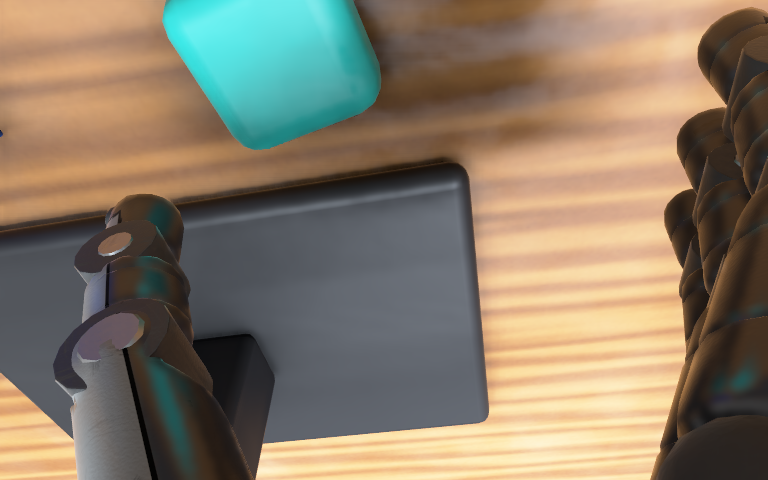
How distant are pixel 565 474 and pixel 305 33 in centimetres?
35.8

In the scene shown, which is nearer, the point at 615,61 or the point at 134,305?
the point at 134,305

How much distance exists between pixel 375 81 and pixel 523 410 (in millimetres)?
240

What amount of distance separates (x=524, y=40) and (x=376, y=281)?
0.114 metres

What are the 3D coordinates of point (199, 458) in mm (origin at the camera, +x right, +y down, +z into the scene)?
(-26, 31, 72)

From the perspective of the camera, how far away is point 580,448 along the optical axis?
0.346 m

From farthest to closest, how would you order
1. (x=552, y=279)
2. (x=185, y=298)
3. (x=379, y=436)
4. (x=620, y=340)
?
(x=379, y=436) > (x=620, y=340) > (x=552, y=279) > (x=185, y=298)

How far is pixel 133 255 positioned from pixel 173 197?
0.359ft

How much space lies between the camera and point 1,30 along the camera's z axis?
6.77 inches

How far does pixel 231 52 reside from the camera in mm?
149

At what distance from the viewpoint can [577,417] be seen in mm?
322

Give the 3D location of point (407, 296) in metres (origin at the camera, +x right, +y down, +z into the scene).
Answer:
(0.011, 0.026, 0.232)

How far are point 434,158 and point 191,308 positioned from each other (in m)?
0.133

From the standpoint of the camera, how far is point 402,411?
0.291 metres

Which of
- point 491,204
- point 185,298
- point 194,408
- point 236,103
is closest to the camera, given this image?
point 194,408

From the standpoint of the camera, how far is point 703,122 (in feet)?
0.390

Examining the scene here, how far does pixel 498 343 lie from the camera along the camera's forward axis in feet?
0.905

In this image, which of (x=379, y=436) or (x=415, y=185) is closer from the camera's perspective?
(x=415, y=185)

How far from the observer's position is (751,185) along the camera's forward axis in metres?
0.078

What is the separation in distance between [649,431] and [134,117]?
1.148 ft

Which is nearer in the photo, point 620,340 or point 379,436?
point 620,340

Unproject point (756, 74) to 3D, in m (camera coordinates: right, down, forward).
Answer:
(0.065, -0.029, 0.088)

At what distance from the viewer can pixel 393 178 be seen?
0.646ft
